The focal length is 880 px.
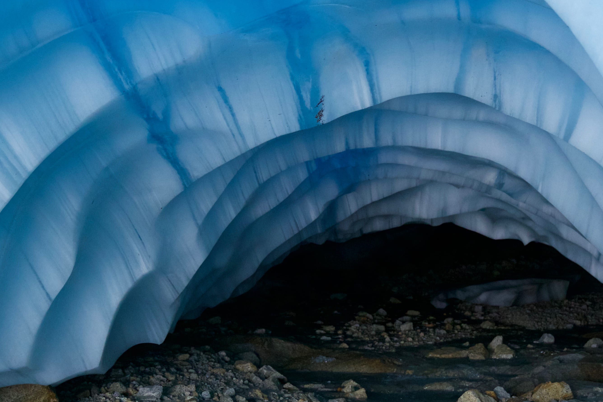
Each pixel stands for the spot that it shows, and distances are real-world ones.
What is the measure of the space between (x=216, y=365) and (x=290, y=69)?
87.9 inches

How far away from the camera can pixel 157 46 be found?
3578 millimetres

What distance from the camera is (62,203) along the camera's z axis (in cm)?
388

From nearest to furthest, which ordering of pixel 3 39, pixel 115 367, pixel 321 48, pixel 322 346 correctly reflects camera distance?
pixel 3 39
pixel 321 48
pixel 115 367
pixel 322 346

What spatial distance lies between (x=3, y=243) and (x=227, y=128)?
1.07 metres

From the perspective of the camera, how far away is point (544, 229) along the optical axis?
587 cm

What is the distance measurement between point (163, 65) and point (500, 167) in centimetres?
206

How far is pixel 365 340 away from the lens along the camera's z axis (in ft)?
22.5

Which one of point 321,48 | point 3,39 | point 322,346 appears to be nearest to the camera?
point 3,39

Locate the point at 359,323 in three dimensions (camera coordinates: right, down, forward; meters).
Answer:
(0.48, 1.02, 7.32)

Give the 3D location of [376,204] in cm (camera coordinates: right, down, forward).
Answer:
(55, 3, 641)

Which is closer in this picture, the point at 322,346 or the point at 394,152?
the point at 394,152

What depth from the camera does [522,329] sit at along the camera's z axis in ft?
23.5

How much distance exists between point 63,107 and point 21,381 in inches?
55.4

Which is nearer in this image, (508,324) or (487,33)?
(487,33)

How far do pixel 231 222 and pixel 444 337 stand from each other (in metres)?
2.59

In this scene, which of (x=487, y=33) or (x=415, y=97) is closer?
(x=487, y=33)

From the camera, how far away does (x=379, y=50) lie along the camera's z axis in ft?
12.7

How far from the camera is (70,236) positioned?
392cm

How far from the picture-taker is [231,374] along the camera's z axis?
5.27 meters

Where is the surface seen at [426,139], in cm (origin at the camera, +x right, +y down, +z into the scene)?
(68, -33, 474)

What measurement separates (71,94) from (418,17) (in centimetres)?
141

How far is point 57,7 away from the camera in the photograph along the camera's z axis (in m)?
3.32
